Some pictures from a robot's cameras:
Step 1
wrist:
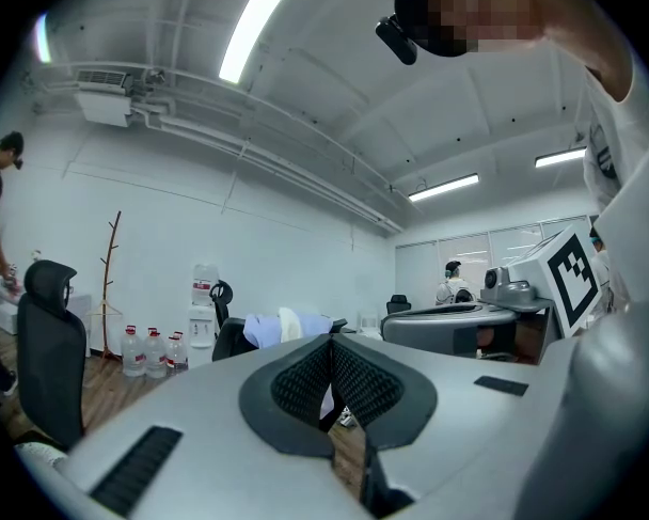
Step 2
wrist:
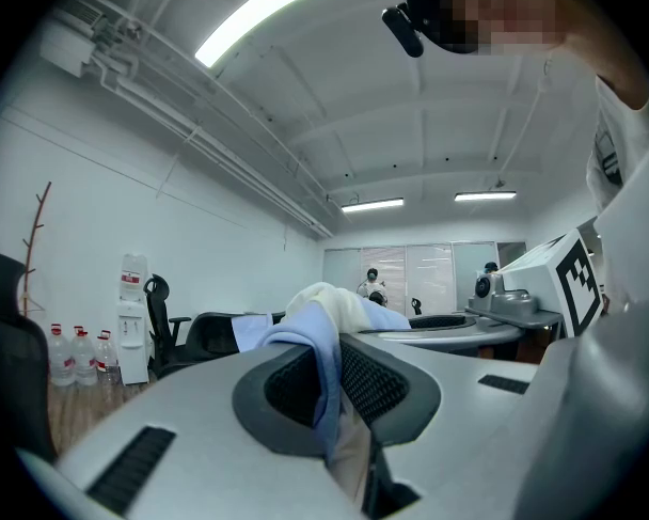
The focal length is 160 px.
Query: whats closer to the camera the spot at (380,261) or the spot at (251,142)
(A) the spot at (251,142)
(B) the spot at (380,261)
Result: (A)
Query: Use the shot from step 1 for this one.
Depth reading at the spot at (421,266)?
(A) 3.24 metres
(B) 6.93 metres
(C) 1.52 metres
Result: (A)
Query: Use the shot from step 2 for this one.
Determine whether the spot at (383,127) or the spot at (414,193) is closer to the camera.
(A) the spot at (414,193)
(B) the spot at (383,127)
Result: (B)
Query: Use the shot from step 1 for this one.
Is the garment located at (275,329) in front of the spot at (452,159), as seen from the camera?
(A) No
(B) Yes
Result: (B)
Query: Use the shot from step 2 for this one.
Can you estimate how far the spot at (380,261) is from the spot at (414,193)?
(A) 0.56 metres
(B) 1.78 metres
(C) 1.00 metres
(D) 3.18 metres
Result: (B)
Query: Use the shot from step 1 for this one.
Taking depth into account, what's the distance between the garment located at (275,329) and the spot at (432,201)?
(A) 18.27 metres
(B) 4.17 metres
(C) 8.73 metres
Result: (B)
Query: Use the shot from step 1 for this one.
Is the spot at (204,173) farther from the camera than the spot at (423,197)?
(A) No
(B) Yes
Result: (A)
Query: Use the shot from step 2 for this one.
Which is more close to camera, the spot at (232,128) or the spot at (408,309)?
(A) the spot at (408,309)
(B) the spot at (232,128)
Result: (B)
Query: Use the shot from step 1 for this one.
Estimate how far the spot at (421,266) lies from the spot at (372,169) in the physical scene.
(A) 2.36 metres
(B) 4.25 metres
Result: (A)
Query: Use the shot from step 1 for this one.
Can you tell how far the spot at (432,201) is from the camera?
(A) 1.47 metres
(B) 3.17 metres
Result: (B)
